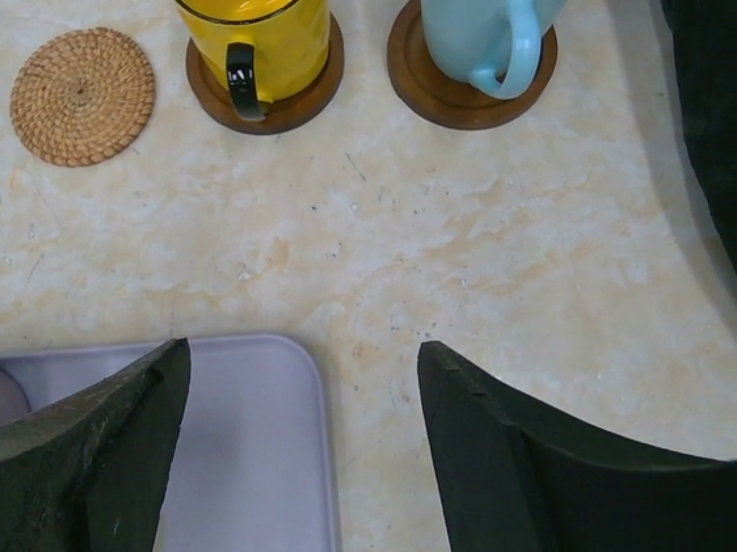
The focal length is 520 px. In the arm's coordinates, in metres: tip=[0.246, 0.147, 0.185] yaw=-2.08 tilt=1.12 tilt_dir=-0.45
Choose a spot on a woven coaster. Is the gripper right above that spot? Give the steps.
Woven coaster: at (81, 95)
Spot straight below the gripper: (342, 386)
Offset right in the image ≈ -0.182 m
Offset up in the image ≈ 0.203 m
Image right, in the arm's axes = (cos(yaw), sin(yaw)) = (cos(-2.08), sin(-2.08)) = (-0.487, -0.873)
Image up, in the arm's axes = (-sin(yaw), cos(yaw)) = (0.873, -0.487)
Move = offset right × image right + offset up × image up = -0.182 × (-0.487, -0.873) + 0.203 × (0.873, -0.487) = (0.266, 0.060) m
New position = tip + move = (0.246, 0.147) + (0.266, 0.060) = (0.512, 0.207) m
Length of the move = √(0.266² + 0.060²) = 0.273 m
Lined up (within 0.02 m)? 0.273 ≥ 0.02, so no
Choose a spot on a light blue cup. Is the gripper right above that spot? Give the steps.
Light blue cup: at (489, 19)
Spot straight below the gripper: (342, 386)
Offset right in the image ≈ 0.081 m
Offset up in the image ≈ 0.173 m
Image right, in the arm's axes = (cos(yaw), sin(yaw)) = (cos(-2.08), sin(-2.08)) = (-0.487, -0.873)
Image up, in the arm's axes = (-sin(yaw), cos(yaw)) = (0.873, -0.487)
Move = offset right × image right + offset up × image up = 0.081 × (-0.487, -0.873) + 0.173 × (0.873, -0.487) = (0.112, -0.155) m
New position = tip + move = (0.246, 0.147) + (0.112, -0.155) = (0.358, -0.008) m
Length of the move = √(0.112² + (-0.155)²) = 0.191 m
Lined up (within 0.02 m)? 0.191 ≥ 0.02, so no
